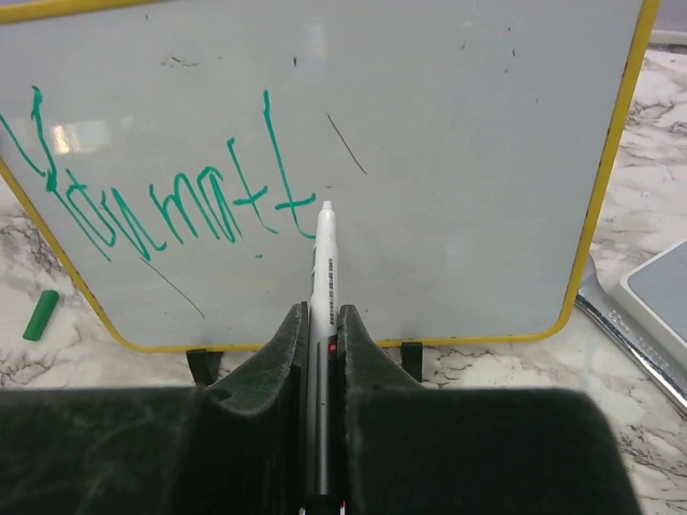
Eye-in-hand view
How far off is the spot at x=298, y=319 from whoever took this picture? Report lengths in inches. 5.1 in
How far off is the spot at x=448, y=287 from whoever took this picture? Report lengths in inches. 9.1 in
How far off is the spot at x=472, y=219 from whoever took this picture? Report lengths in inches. 8.0 in
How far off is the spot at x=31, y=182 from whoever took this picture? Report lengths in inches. 8.5 in
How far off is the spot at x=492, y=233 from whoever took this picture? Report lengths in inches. 8.2 in
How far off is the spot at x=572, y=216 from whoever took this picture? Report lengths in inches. 7.8 in
